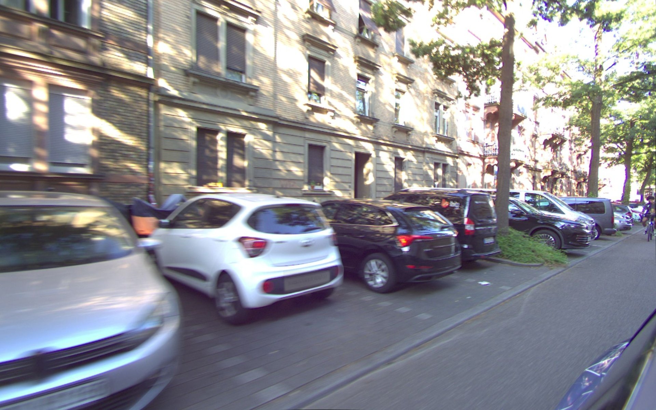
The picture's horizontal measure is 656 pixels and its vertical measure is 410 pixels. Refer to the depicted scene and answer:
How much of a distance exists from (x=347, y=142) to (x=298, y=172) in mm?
3130

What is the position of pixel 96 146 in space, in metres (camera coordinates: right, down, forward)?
(-5.79, -1.34, 8.66)

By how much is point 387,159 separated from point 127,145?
11.7 metres

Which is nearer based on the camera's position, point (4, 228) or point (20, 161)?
point (4, 228)

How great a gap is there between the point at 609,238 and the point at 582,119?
55.8 feet

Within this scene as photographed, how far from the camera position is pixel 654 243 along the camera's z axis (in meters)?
13.2

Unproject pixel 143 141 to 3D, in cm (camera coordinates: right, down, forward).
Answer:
(-498, -157, 938)

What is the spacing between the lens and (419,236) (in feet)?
17.3

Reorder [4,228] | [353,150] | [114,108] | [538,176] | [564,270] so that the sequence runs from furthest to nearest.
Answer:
[538,176], [353,150], [114,108], [564,270], [4,228]

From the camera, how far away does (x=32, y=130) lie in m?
7.95

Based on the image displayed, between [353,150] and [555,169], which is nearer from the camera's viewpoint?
[353,150]

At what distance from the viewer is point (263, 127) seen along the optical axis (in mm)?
12061

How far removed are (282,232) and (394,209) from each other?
224 cm

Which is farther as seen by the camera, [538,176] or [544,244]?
[538,176]

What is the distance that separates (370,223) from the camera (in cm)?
571

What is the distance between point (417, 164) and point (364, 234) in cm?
1427

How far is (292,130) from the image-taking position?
13.1 meters

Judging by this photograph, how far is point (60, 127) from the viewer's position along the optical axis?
27.3 ft

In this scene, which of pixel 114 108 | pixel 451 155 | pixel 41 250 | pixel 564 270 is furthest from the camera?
pixel 451 155

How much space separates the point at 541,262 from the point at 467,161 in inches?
627

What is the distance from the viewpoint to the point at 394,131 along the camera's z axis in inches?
687

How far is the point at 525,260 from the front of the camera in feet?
26.8

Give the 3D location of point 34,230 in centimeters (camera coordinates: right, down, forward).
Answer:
(-350, 34, 410)
